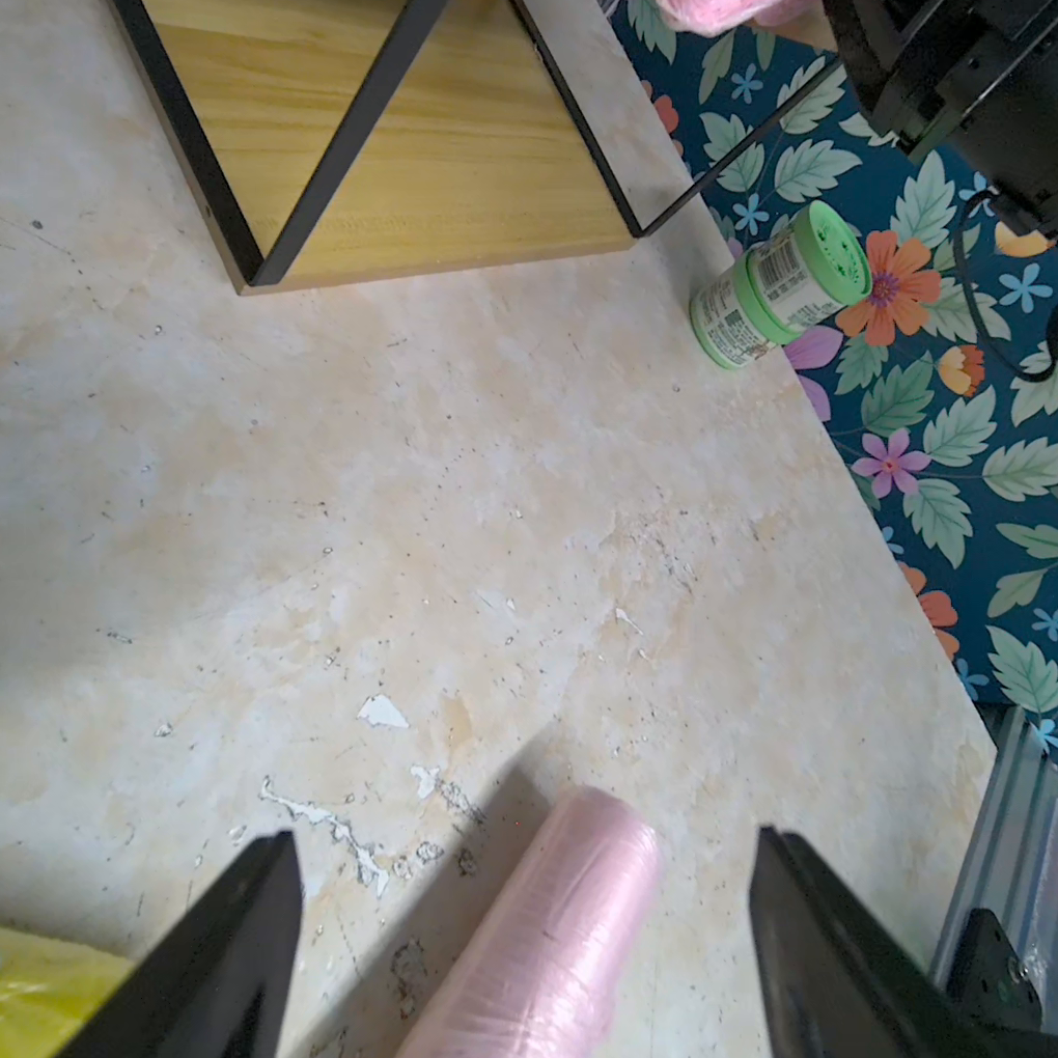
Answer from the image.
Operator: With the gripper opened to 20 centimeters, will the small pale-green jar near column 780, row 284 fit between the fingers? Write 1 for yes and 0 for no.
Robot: 1
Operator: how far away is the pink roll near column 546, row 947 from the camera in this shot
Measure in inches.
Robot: 9.1 inches
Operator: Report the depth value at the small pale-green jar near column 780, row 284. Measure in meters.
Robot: 0.462 meters
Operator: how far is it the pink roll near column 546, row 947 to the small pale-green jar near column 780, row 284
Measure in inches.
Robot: 15.2 inches
